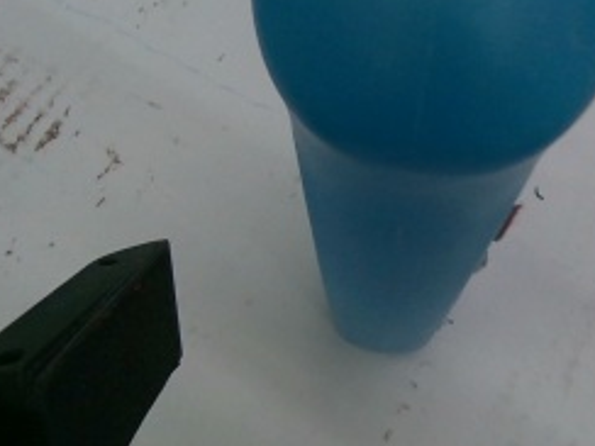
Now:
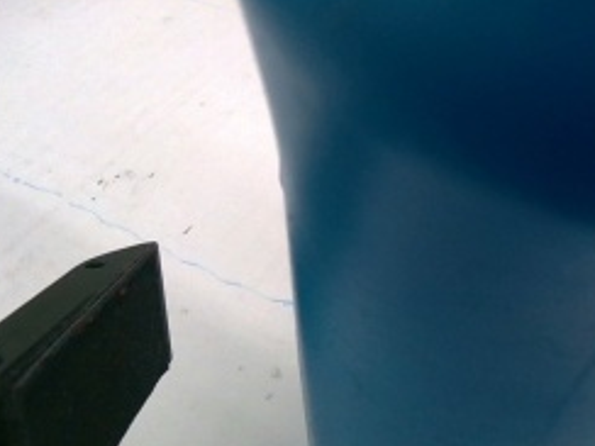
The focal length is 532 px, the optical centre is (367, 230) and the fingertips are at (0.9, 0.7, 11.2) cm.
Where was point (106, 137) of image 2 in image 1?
out of view
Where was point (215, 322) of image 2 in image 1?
[250, 138]
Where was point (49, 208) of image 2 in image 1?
[102, 35]
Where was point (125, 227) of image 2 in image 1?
[169, 55]
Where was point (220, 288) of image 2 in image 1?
[252, 111]
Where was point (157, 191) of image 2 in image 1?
[191, 20]
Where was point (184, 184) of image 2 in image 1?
[213, 13]
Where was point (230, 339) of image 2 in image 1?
[261, 151]
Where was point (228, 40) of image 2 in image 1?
out of view
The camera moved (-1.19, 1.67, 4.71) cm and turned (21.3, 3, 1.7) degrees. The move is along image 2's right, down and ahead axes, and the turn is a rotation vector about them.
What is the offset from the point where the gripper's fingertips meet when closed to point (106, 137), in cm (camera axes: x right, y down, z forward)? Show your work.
Same point in image 1: out of view, so can't triangulate
Depth ≈ 26.0 cm
Right of the camera ≈ -12.9 cm
Down from the camera ≈ -4.6 cm
Offset = (right, down, depth) - fingertips = (-12.9, -4.6, 26.0) - (0.9, 0.7, 11.2) = (-13.8, -5.3, 14.8) cm
Between the fingers? no
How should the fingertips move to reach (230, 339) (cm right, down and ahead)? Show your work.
Same point in image 1: (261, 151)
Lens distortion: small
With the camera's turn undone = (261, 151) rotated by (-21.3, -3, -1.7) degrees = (230, 355)
Disparity in y = 355 - 339 = 16 px
Pixels from centre = 355 - 230 = 125 px
Depth = (focal length · move down - pixels from centre · move ahead) / disparity = (532 · 1.67 - 125 · 4.71) / 16 = (888.44 - 588.75) / 16 = 299.69 / 16 = 18.7 cm
Right of the camera = (x - centre x) · depth / focal length = (230 - 367) · 18.7 / 532 = -4.8 cm
Down from the camera = (y - centre y) · depth / focal length = (339 - 230) · 18.7 / 532 = 3.8 cm
Offset = (right, down, depth) - fingertips = (-4.8, 3.8, 18.7) - (0.9, 0.7, 11.2) = (-5.7, 3.1, 7.5) cm
Between the fingers? no
